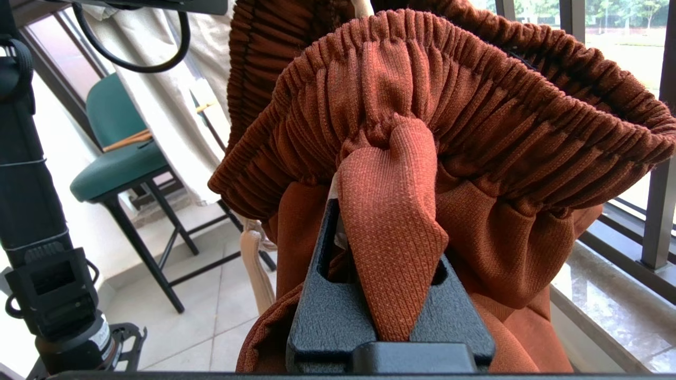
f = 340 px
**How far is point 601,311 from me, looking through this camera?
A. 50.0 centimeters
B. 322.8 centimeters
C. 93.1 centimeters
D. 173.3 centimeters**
A. 50.0 centimeters

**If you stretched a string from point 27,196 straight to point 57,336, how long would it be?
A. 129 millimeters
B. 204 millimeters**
B. 204 millimeters

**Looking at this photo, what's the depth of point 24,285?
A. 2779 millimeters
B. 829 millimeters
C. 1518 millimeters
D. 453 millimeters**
D. 453 millimeters

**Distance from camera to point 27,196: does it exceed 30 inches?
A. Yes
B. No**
B. No

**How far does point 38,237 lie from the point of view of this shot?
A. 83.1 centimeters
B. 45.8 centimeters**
B. 45.8 centimeters

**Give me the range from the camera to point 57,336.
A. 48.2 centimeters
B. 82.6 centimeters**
A. 48.2 centimeters

